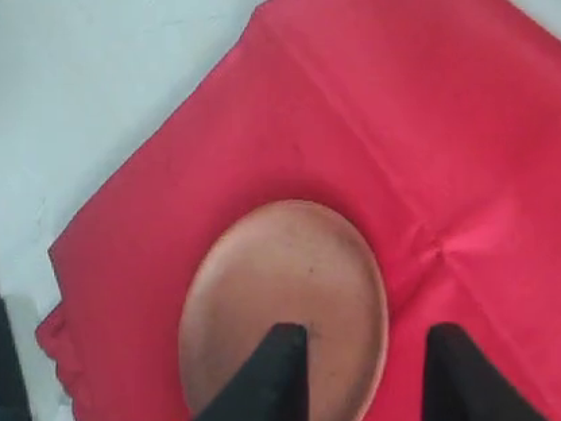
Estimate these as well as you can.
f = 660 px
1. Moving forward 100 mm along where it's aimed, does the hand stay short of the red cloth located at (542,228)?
Yes
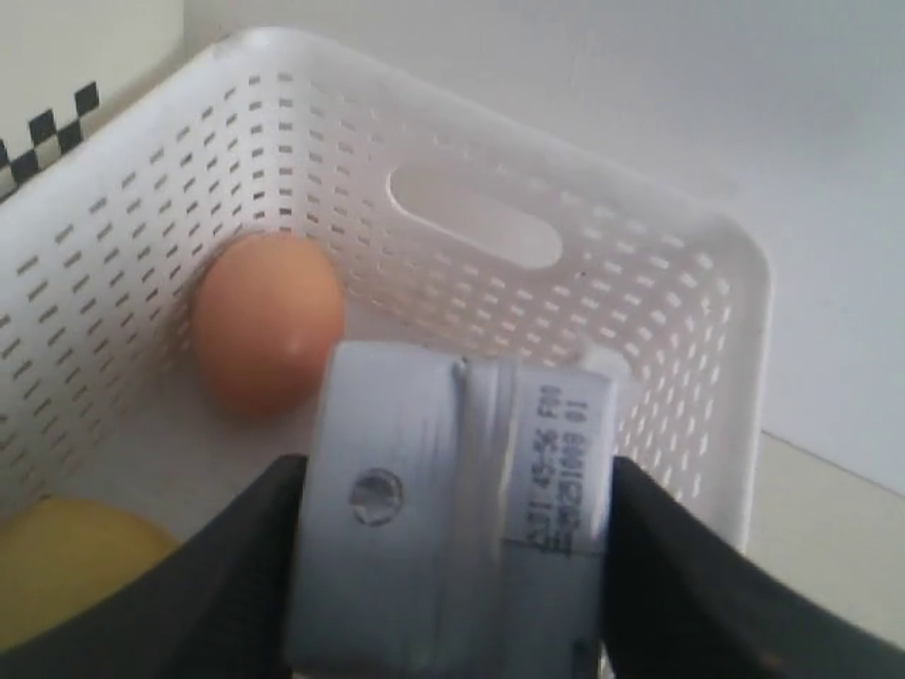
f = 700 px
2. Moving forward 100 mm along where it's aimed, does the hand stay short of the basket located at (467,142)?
No
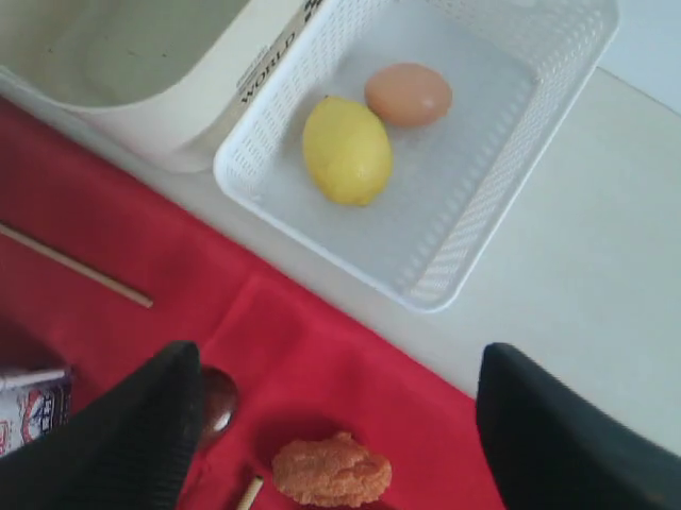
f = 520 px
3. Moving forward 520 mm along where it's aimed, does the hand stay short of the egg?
No
